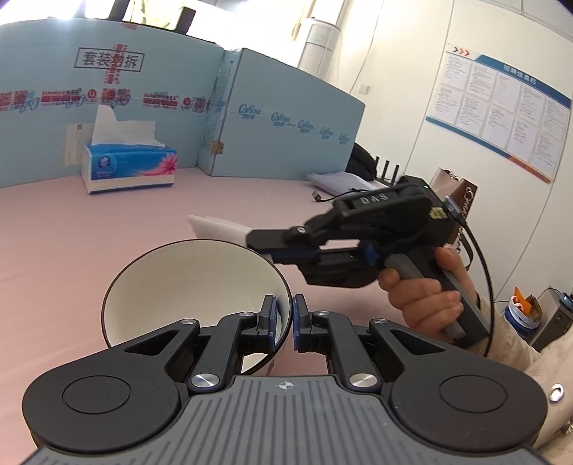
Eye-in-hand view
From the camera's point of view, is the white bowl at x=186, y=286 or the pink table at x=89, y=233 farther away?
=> the pink table
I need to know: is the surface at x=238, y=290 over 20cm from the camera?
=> no
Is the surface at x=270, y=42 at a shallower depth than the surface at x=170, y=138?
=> no
